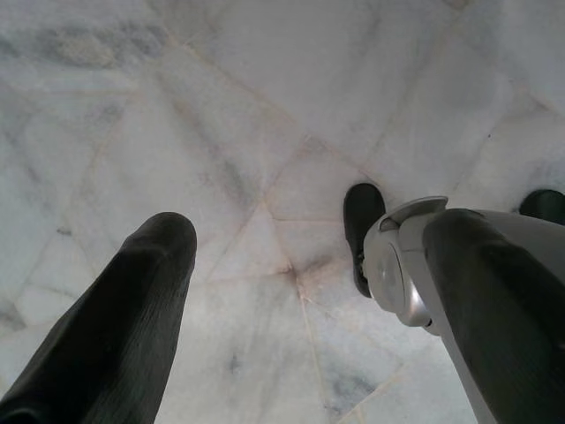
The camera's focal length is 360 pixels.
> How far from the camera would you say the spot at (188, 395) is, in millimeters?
664 millimeters
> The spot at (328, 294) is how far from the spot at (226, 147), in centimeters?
30.4 centimeters
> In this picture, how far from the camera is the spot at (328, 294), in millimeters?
614 millimeters
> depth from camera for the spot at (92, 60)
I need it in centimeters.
62.1 centimeters
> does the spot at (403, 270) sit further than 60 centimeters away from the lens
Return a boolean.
false
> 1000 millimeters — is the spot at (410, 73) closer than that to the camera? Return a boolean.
true
